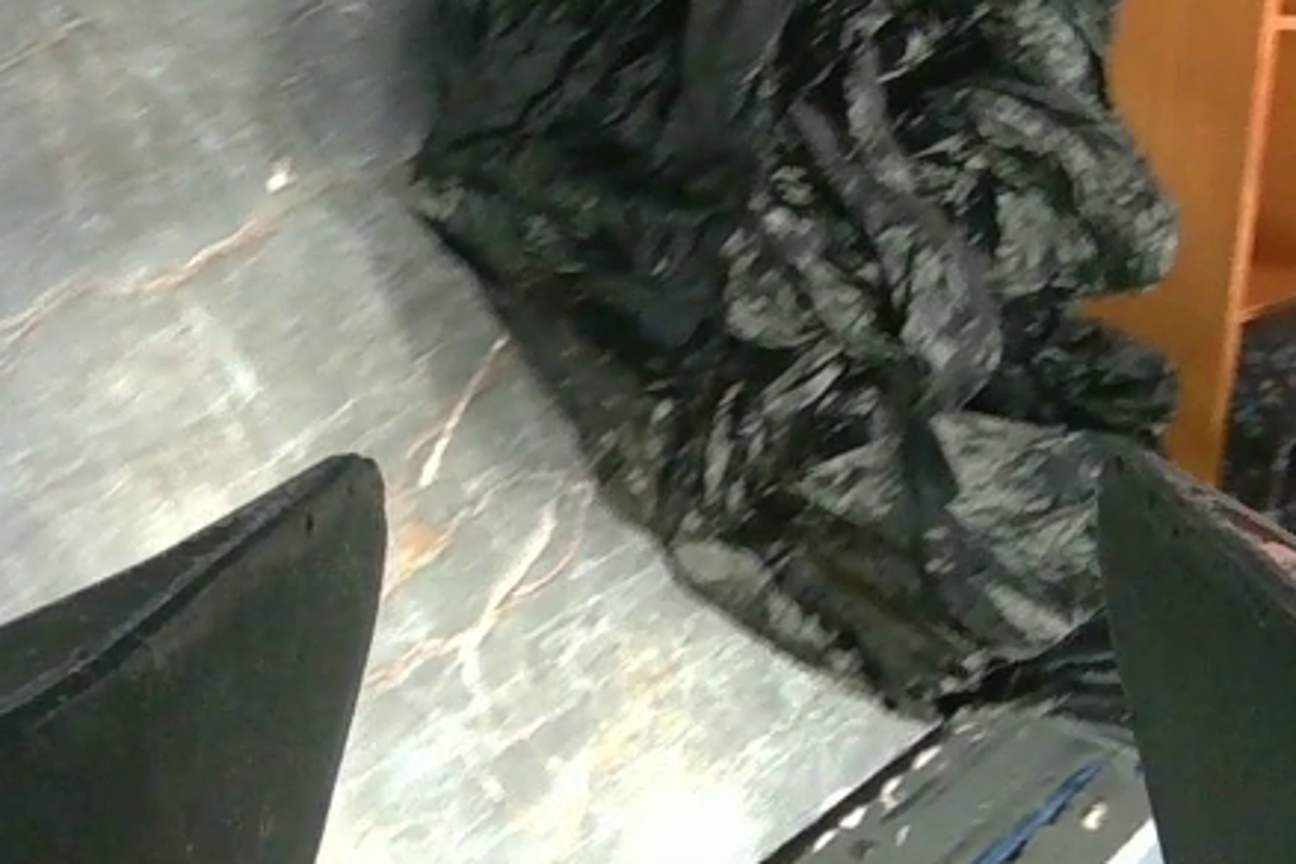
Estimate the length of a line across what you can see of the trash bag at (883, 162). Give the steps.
True size ~ 13.8 cm
Edge pixels: (415, 162), (1143, 162)
Apparent size = 1143 - 415 = 728 px
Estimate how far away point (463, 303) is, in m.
0.247
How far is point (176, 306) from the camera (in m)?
0.209
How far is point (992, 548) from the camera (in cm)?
24.2
